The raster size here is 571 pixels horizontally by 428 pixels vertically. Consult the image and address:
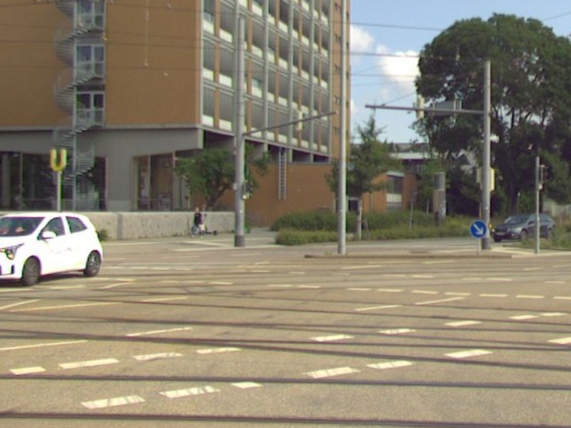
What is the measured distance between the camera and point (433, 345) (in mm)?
9766

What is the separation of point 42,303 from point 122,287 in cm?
276

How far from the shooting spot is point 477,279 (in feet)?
60.4

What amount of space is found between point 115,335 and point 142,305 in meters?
3.60

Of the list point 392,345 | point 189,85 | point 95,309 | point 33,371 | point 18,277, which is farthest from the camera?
point 189,85

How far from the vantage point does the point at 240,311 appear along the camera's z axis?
43.6 ft

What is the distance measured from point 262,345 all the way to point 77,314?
4648 millimetres

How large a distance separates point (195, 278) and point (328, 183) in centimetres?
4651

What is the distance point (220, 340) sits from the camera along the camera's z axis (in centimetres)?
1036

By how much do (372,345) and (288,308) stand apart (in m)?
3.99

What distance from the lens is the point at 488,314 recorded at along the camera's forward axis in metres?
12.4

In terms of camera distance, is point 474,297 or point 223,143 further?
point 223,143

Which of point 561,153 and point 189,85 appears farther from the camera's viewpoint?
point 561,153

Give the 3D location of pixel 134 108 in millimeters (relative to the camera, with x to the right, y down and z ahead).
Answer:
(-11149, -7832, 66244)

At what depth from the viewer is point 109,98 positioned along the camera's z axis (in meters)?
66.8

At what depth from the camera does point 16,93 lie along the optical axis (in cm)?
6950

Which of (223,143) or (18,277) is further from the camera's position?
(223,143)

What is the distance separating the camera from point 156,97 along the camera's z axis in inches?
2580

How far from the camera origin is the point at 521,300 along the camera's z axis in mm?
14227

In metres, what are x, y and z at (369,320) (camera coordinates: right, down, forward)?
(1.22, 1.47, 11.92)

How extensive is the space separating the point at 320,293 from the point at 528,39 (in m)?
64.8

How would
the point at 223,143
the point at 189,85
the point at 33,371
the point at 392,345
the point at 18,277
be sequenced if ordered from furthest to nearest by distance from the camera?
the point at 223,143 > the point at 189,85 > the point at 18,277 > the point at 392,345 > the point at 33,371

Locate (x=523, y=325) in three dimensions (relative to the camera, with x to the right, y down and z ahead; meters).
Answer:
(3.25, 1.49, 11.12)
